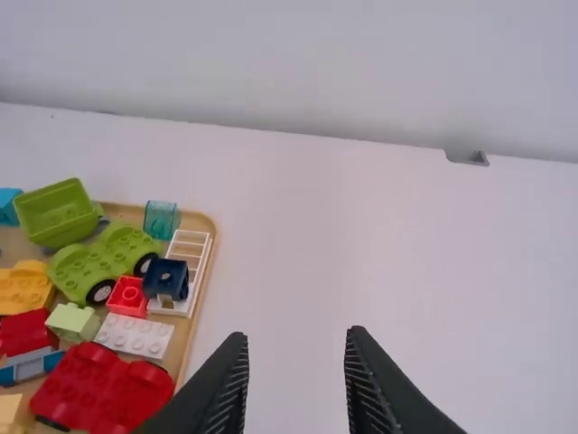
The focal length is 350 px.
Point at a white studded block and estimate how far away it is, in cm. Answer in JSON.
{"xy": [136, 335], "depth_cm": 31.1}
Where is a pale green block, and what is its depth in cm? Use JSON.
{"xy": [75, 320], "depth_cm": 29.5}
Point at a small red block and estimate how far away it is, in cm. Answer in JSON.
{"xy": [127, 295], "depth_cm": 32.2}
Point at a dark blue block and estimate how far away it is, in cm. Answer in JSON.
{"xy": [167, 279], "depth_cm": 30.7}
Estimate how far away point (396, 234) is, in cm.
43.2
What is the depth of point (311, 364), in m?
0.322
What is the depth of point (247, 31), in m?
0.468
